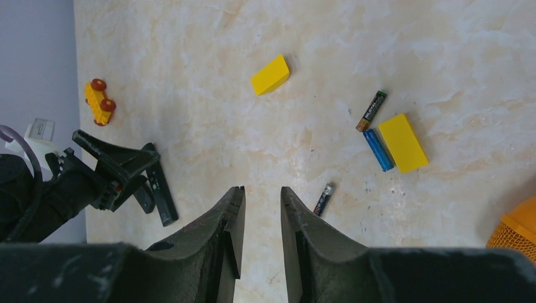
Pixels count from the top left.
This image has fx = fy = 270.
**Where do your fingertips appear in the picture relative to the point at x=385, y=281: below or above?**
above

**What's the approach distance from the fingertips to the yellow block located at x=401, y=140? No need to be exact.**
9 centimetres

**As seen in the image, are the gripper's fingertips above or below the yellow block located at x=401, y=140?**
below

